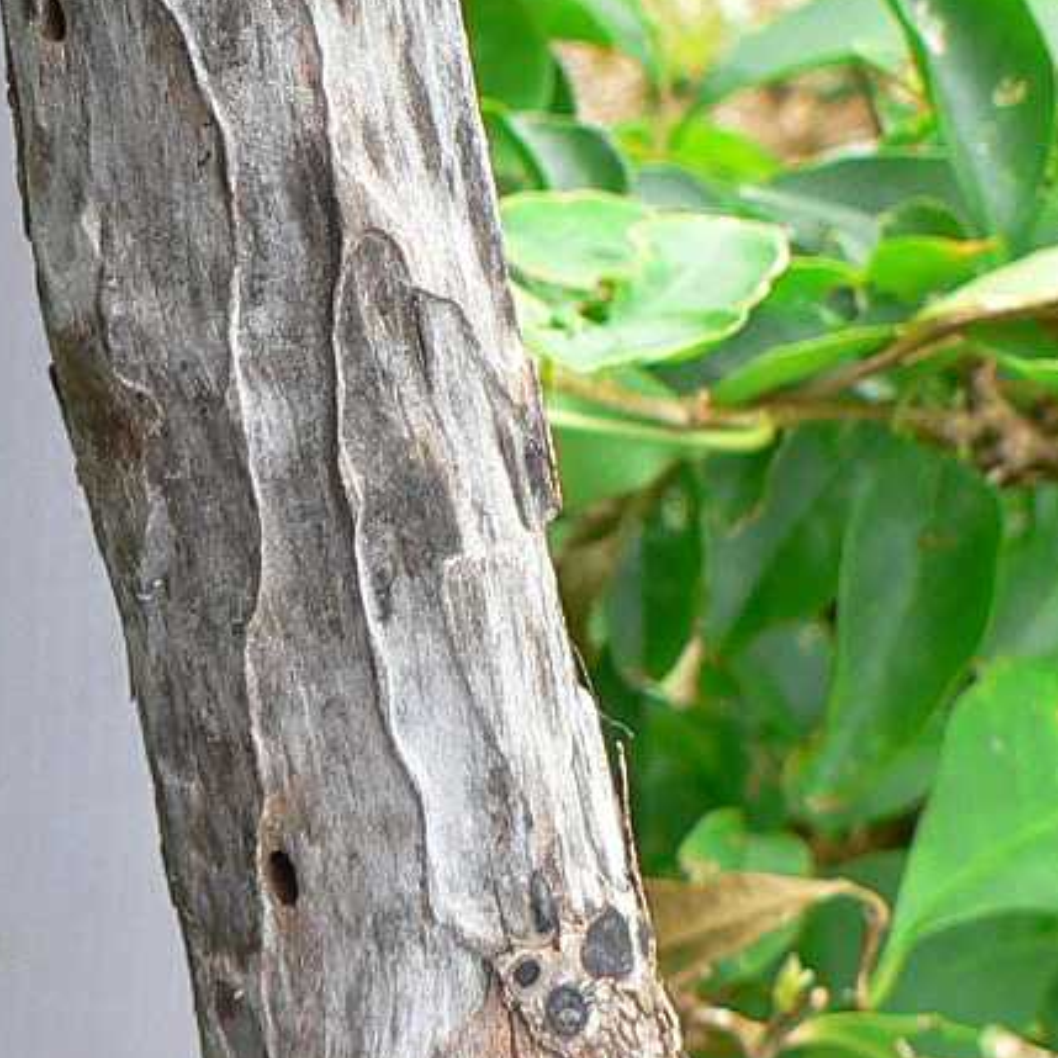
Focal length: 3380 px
### Under 800 mm from the camera, the green leaf at 901,610? Return a boolean.
true

### Which is farther out, the spot at 521,514 or the spot at 953,987?
the spot at 953,987

### Compute the depth of the leaf with hole at 975,70 in camera coordinates. No need to be exact.
approx. 484 mm

